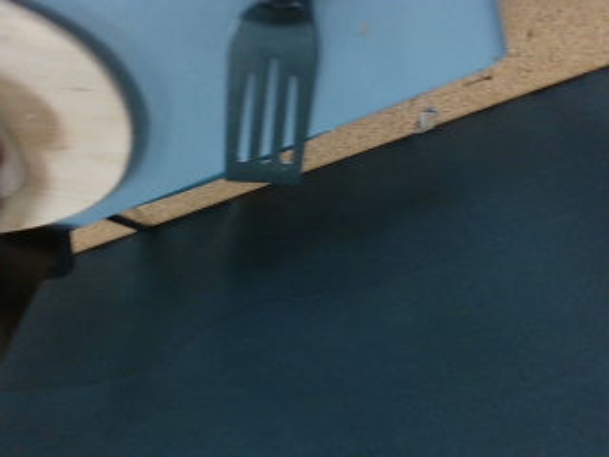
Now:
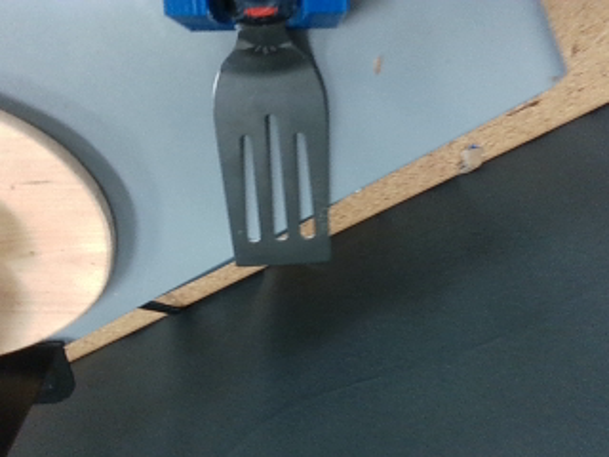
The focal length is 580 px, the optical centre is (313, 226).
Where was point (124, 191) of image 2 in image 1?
[143, 105]
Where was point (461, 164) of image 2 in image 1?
[417, 124]
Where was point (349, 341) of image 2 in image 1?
[301, 264]
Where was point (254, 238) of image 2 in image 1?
[242, 159]
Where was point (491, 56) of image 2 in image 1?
[448, 36]
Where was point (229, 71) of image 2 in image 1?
[246, 18]
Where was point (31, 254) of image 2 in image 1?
[63, 148]
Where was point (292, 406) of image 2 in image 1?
[248, 311]
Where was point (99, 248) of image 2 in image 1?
[120, 149]
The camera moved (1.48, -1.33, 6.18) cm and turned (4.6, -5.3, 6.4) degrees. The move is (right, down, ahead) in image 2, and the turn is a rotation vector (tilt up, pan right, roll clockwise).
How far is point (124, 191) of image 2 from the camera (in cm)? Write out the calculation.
In image 1: (143, 105)
Lens distortion: small
Corrected for the turn = (143, 105) rotated by (-4.6, 5.3, -6.4) degrees = (192, 171)
Parallax in x = 192 - 124 = 68 px
Pixels from centre = 192 - 313 = -121 px
Depth = (focal length · move right - pixels from centre · move ahead) / parallax = (580 · 1.48 - (-121) · 6.18) / 68 = (858.4 - (-747.78)) / 68 = 1606.18 / 68 = 23.6 cm
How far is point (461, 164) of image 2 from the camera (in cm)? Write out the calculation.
In image 1: (417, 124)
Lens distortion: small
Corrected for the turn = (417, 124) rotated by (-4.6, 5.3, -6.4) degrees = (462, 156)
Parallax in y = 156 - 164 = -8 px, too small to triangulate
Depth by eye ≈ 50.2 cm
